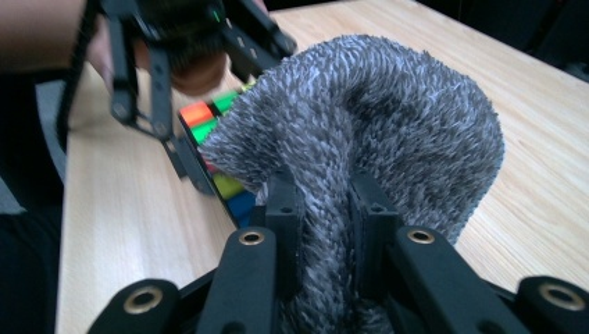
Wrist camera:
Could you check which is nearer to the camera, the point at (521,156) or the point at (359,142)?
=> The point at (359,142)
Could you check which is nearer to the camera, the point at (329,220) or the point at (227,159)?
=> The point at (329,220)
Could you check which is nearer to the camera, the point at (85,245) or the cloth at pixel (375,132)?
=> The cloth at pixel (375,132)
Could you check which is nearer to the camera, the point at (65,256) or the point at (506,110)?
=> The point at (65,256)
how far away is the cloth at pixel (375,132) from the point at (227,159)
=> Approx. 5.2 centimeters
